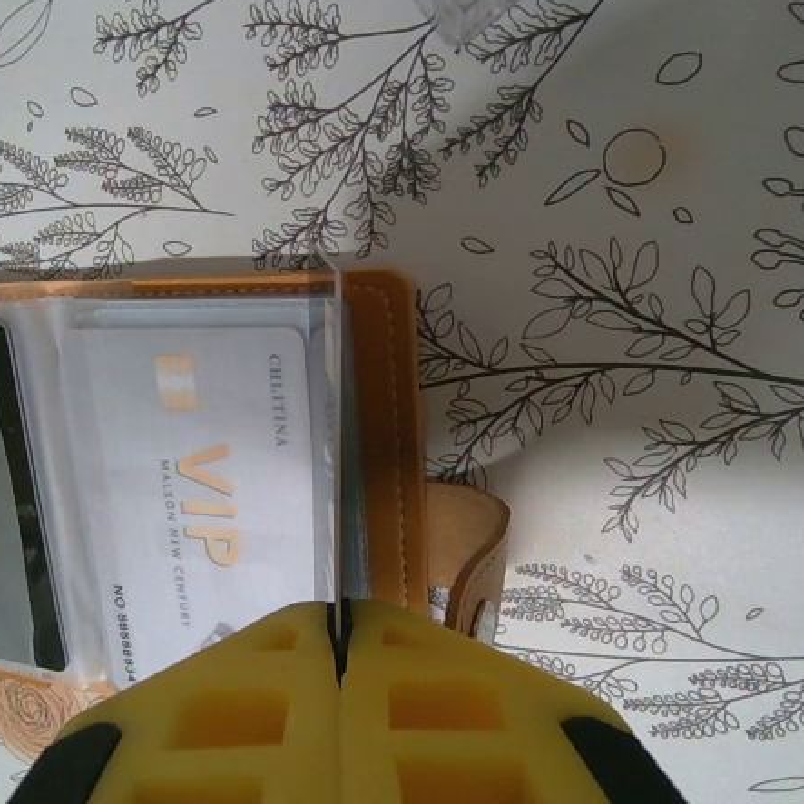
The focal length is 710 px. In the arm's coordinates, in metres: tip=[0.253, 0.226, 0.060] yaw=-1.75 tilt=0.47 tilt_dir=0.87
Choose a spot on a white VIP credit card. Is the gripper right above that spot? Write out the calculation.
White VIP credit card: at (202, 409)
Going straight down, the gripper lands at: (427, 517)
Offset right in the picture ≈ -0.044 m
Offset up in the picture ≈ 0.017 m
Picture right, in the arm's axes = (cos(yaw), sin(yaw)) = (cos(-1.75), sin(-1.75)) = (-0.178, -0.984)
Picture up, in the arm's axes = (-sin(yaw), cos(yaw)) = (0.984, -0.178)
Move = offset right × picture right + offset up × picture up = -0.044 × (-0.178, -0.984) + 0.017 × (0.984, -0.178) = (0.025, 0.040) m
New position = tip + move = (0.253, 0.226) + (0.025, 0.040) = (0.278, 0.266) m
Distance to move = √(0.025² + 0.040²) = 0.047 m
Lined up (within 0.02 m)? 0.047 ≥ 0.02, so no
